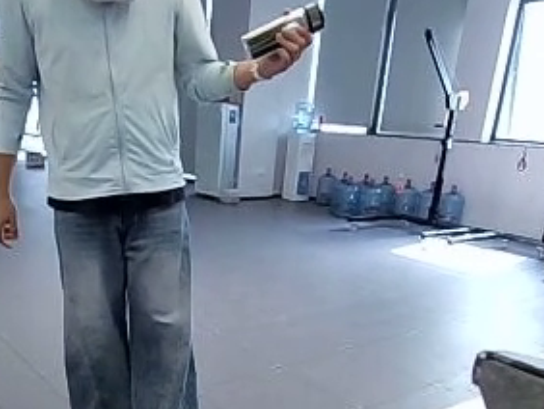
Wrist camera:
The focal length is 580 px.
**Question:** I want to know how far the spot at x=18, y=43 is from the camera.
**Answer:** Depth: 4.9 ft.

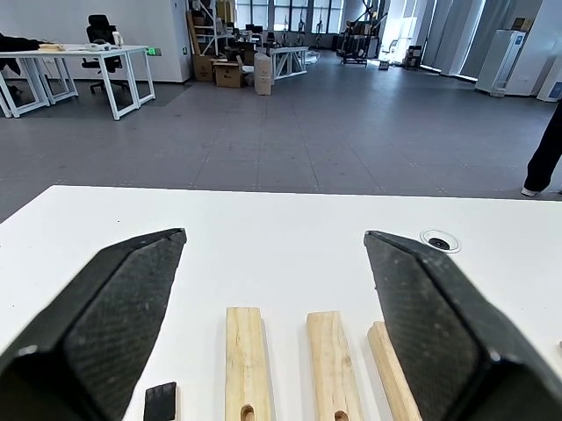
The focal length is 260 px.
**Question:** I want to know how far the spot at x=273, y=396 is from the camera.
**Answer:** Depth: 0.8 ft.

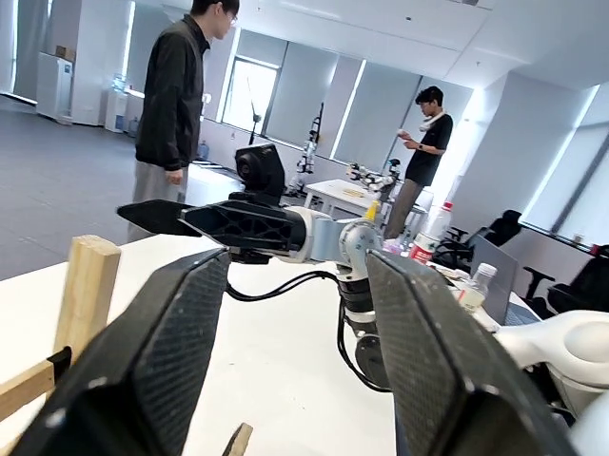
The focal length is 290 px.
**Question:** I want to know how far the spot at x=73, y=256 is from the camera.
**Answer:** Depth: 0.6 ft.

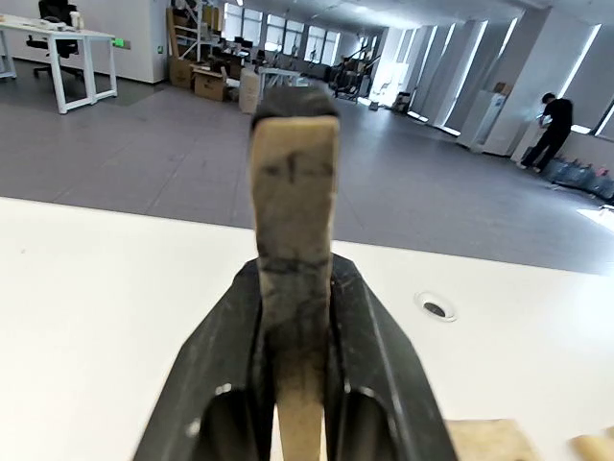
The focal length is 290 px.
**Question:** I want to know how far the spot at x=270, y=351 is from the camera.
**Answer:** Depth: 0.2 ft.

